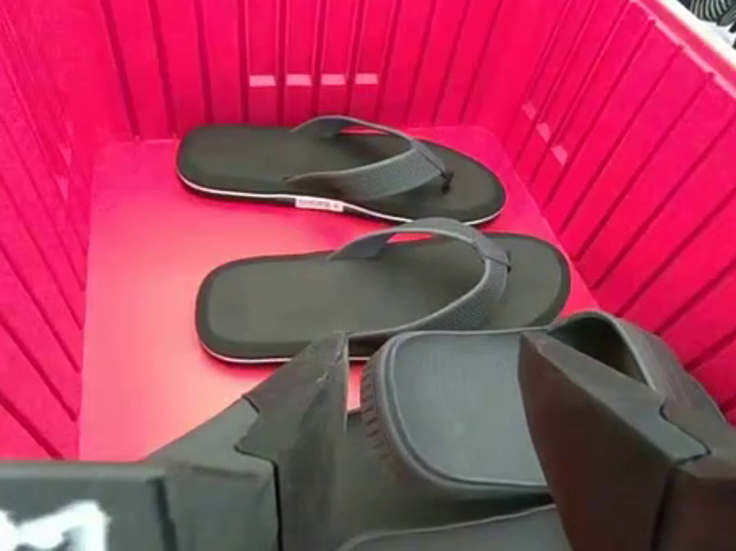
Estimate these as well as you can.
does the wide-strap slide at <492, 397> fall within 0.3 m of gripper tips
Yes

